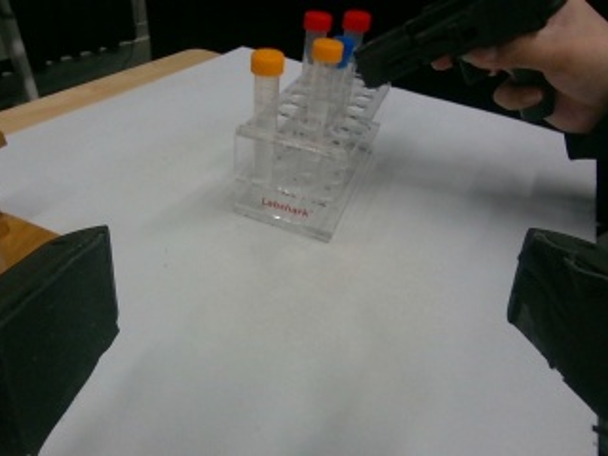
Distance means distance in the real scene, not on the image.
Between point [515, 230] and point [367, 316], the distance is 167 mm.
In the comparison between point [80, 137] and point [97, 295], the closer to the camera is point [97, 295].
The vector from point [405, 418] to point [445, 194] has a length of 222 mm.
Measured point to point, point [97, 295] and point [521, 75] are 329 mm apart.
Of point [521, 75] and point [367, 316], the camera is closer to point [367, 316].
